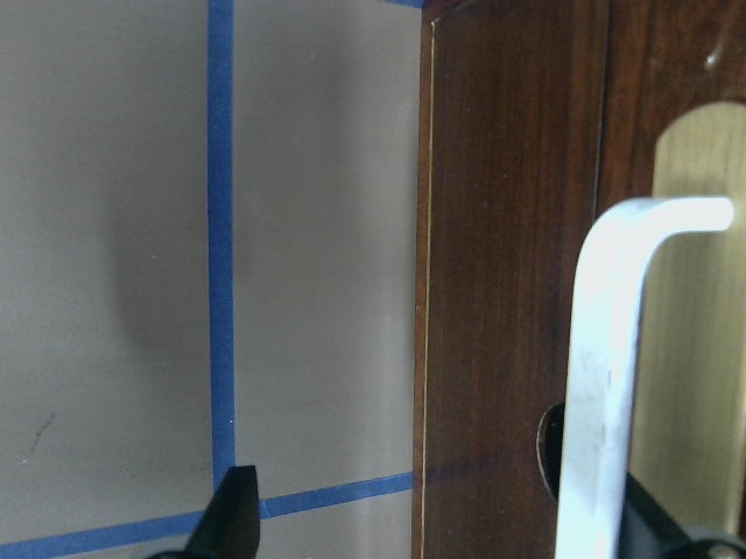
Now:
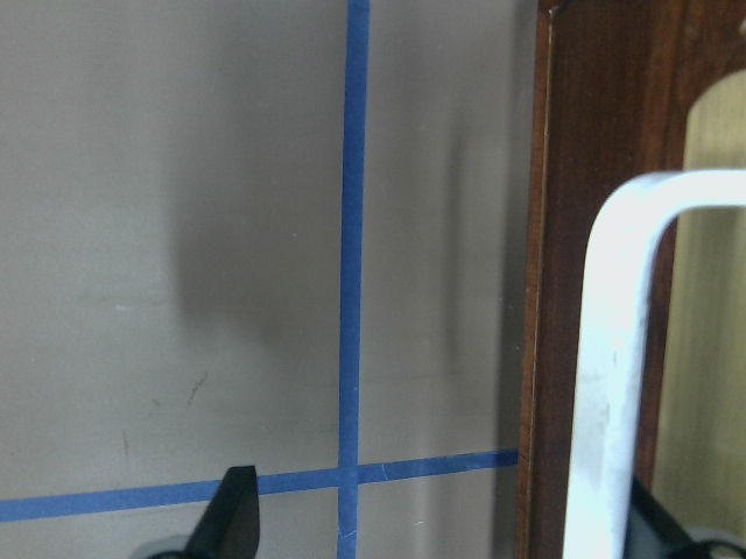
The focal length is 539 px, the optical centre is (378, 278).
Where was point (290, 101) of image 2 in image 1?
[144, 110]
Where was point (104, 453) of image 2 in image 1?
out of view
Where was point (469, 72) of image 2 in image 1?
[345, 83]
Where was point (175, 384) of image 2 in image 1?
[15, 429]
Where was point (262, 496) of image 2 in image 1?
[129, 546]
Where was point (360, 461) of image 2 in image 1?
hidden
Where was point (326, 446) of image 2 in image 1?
[200, 486]
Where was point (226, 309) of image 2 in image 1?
[75, 341]
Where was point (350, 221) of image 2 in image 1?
[218, 241]
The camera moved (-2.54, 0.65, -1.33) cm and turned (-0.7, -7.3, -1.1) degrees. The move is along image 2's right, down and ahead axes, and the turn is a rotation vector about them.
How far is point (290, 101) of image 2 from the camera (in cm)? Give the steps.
Same point in image 1: (144, 110)
Lens distortion: small
Corrected for the turn = (144, 110) rotated by (0.7, 7.3, 1.1) degrees = (224, 107)
Parallax in x = 224 - 290 = -66 px
Pixels from centre = 224 - 378 = -154 px
Depth = (focal length × move right - pixels from centre × move ahead) / parallax = (539 × (-2.54) - (-154) × (-1.33)) / (-66) = (-1369.06 - 204.82) / (-66) = -1573.88 / (-66) = 23.8 cm
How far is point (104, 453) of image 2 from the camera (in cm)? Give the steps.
Same point in image 1: out of view, so can't triangulate
Estimated depth ≈ 23.9 cm
